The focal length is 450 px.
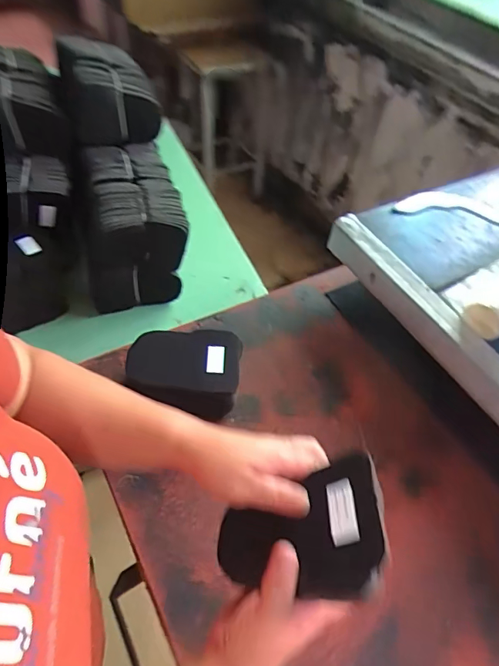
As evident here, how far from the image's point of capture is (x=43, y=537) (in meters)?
0.285

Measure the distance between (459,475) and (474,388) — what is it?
111mm

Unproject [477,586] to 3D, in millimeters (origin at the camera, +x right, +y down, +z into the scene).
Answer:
(249, 278, 494)

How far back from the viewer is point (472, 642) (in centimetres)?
47.3

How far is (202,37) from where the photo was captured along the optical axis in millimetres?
1519

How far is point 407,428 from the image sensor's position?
615 millimetres

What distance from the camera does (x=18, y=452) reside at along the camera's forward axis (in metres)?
0.299

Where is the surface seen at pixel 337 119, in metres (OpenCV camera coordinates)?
(0.336, -0.810, 1.714)

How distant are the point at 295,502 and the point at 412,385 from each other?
0.344 metres

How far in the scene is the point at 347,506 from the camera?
347mm

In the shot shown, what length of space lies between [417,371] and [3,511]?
55.4cm

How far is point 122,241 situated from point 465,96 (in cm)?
106.7

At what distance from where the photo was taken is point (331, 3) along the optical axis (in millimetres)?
1451

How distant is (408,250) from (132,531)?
537mm

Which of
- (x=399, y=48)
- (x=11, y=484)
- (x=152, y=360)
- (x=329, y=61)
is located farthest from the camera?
(x=329, y=61)

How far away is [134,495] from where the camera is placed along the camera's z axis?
539mm

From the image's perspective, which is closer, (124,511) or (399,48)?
(124,511)

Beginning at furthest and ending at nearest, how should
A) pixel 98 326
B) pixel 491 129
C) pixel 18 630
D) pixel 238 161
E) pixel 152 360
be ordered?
pixel 238 161 → pixel 491 129 → pixel 98 326 → pixel 152 360 → pixel 18 630

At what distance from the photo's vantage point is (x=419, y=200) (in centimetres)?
74.5

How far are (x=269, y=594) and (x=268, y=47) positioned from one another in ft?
6.611

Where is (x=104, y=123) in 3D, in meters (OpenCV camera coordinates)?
(-0.252, -0.363, 0.782)

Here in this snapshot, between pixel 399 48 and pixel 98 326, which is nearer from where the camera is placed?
pixel 98 326

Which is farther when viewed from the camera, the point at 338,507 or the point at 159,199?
the point at 159,199
